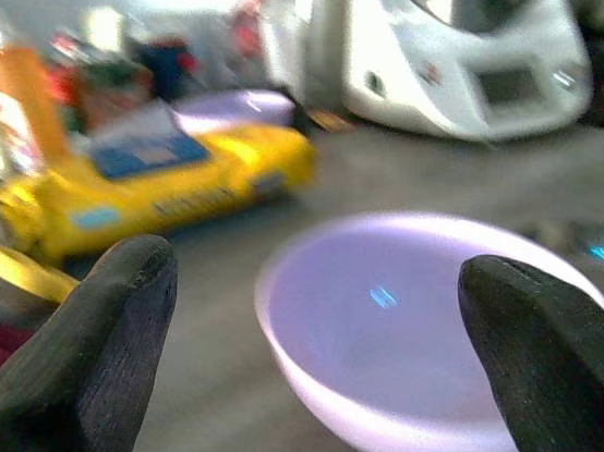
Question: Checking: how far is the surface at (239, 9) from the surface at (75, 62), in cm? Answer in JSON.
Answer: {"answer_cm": 24.5}

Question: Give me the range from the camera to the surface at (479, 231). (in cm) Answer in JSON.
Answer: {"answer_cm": 23.2}

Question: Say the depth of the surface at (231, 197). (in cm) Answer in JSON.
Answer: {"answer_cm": 35.6}

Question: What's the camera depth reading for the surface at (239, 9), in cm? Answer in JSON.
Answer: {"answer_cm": 60.5}

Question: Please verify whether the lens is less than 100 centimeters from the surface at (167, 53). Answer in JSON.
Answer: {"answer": true}

